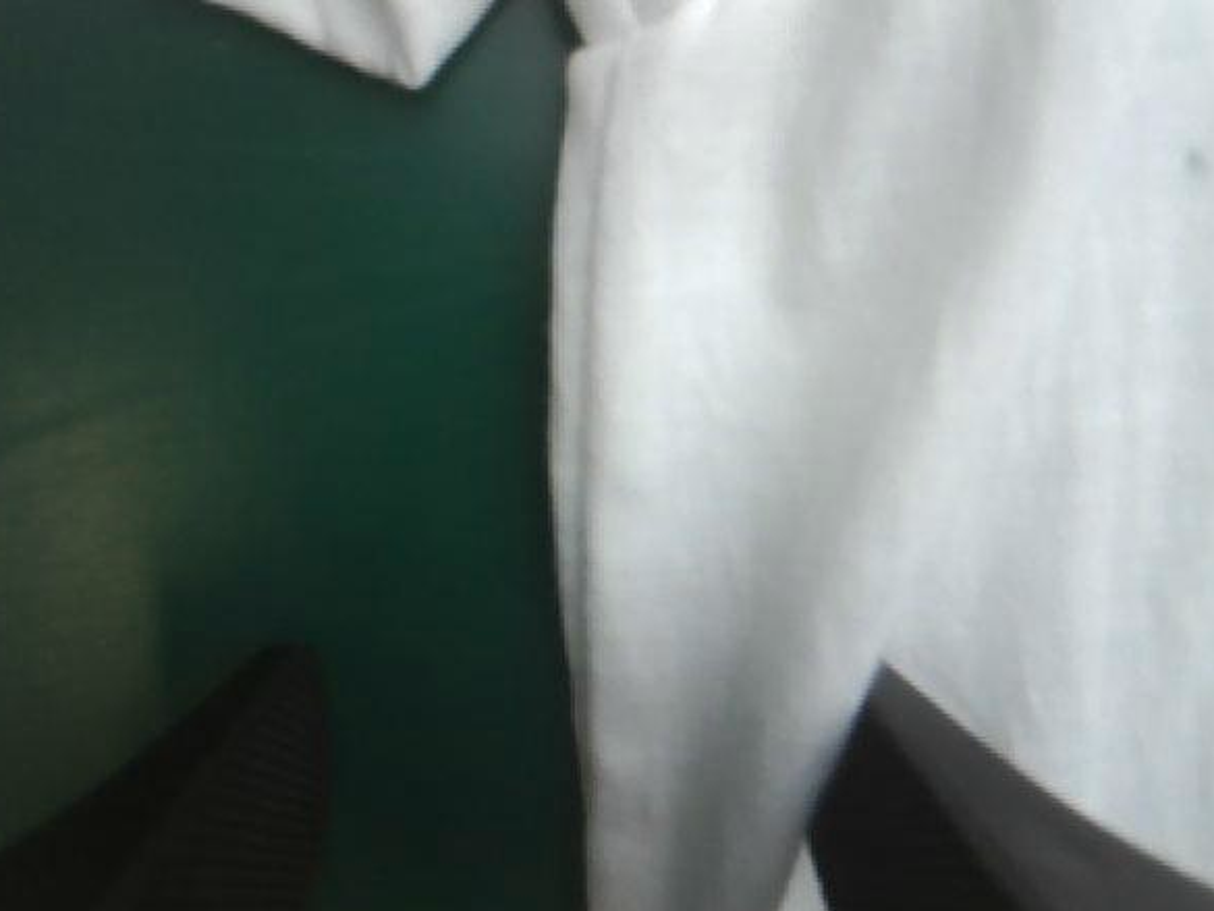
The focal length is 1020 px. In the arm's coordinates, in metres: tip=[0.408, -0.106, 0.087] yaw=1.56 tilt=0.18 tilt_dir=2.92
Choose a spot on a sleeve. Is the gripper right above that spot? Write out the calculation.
Sleeve: at (397, 40)
Spot straight below the gripper: (577, 715)
Gap right in the picture ≈ -0.017 m
Gap up in the picture ≈ 0.076 m
Picture right, in the arm's axes = (cos(yaw), sin(yaw)) = (cos(1.56), sin(1.56)) = (0.011, 1.000)
Picture up, in the arm's axes = (-sin(yaw), cos(yaw)) = (-1.000, 0.011)
Move = gap right * picture right + gap up * picture up = -0.017 * (0.011, 1.000) + 0.076 * (-1.000, 0.011) = (-0.076, -0.016) m
Goal = tip + move = (0.408, -0.106) + (-0.076, -0.016) = (0.332, -0.122) m
Length of the move = sqrt((-0.076)^2 + (-0.016)^2) = 0.078 m
Lined up (within 0.02 m)? 0.078 >= 0.02, so no
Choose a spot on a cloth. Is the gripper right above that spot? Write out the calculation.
Cloth: at (895, 299)
Spot straight below the gripper: (577, 715)
Gap right in the picture ≈ 0.037 m
Gap up in the picture ≈ 0.047 m
Picture right, in the arm's axes = (cos(yaw), sin(yaw)) = (cos(1.56), sin(1.56)) = (0.011, 1.000)
Picture up, in the arm's axes = (-sin(yaw), cos(yaw)) = (-1.000, 0.011)
Move = gap right * picture right + gap up * picture up = 0.037 * (0.011, 1.000) + 0.047 * (-1.000, 0.011) = (-0.047, 0.038) m
Goal = tip + move = (0.408, -0.106) + (-0.047, 0.038) = (0.361, -0.068) m
Length of the move = sqrt((-0.047)^2 + 0.038^2) = 0.060 m
Lined up (within 0.02 m)? 0.060 >= 0.02, so no
